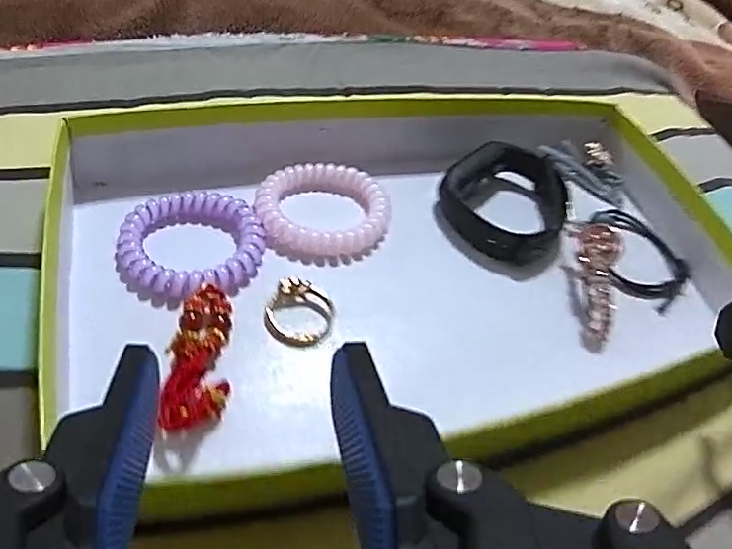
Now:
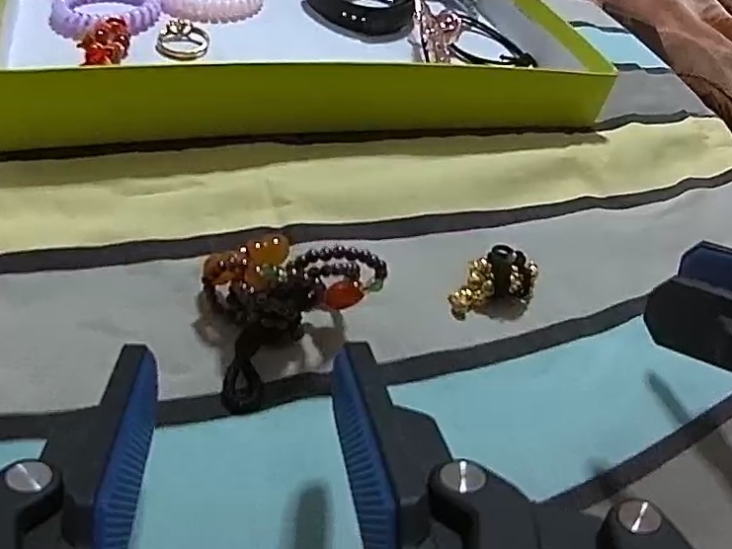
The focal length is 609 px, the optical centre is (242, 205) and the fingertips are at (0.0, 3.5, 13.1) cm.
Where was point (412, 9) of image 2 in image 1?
[563, 219]
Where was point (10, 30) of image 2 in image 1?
[66, 274]
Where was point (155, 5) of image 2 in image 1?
[256, 242]
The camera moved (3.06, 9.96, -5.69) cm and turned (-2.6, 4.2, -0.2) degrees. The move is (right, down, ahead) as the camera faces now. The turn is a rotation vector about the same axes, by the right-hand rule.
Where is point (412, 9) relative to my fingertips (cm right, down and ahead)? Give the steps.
Match in image 1: (563, 219)
Lens distortion: too large to triangulate
Depth ≈ 30.4 cm
Right of the camera ≈ 9.1 cm
Down from the camera ≈ -10.4 cm
Offset = (right, down, depth) - fingertips = (9.1, -10.4, 30.4) - (0.0, 3.5, 13.1) = (9.1, -13.9, 17.3) cm
Between the fingers? no
